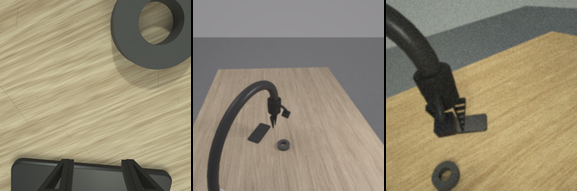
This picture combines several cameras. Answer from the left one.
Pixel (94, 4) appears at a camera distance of 15.5 cm.
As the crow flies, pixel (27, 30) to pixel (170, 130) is 15.1 cm.
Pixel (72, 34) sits 16.0 cm from the camera.
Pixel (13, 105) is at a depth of 17.4 cm.
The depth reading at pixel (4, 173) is 19.2 cm.
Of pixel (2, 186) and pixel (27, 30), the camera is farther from pixel (2, 186).
